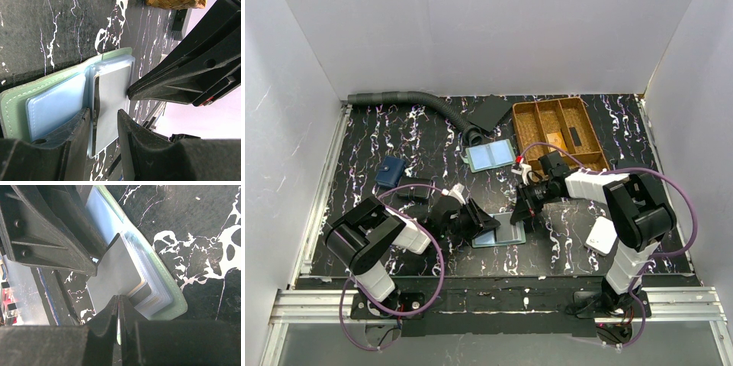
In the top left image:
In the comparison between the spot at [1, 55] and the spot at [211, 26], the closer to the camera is the spot at [1, 55].
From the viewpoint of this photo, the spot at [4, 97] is 7 cm away.
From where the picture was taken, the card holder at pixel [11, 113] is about 7 cm away.
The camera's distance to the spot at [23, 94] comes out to 8 cm.
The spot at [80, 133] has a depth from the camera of 9 cm.
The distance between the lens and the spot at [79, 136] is 9 cm.
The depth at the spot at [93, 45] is 14 cm.
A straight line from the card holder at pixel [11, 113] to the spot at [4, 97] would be 1 cm long.
